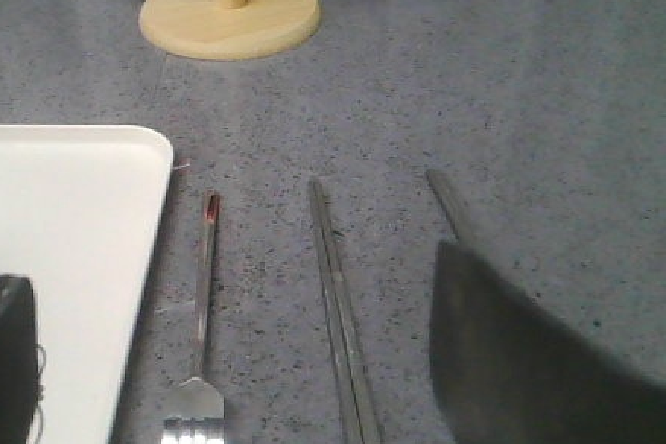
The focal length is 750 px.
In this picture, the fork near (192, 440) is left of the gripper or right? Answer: Left.
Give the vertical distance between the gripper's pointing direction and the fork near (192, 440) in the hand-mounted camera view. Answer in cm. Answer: 15.4 centimeters down.
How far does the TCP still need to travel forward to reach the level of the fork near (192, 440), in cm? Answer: About 13.7 centimeters.
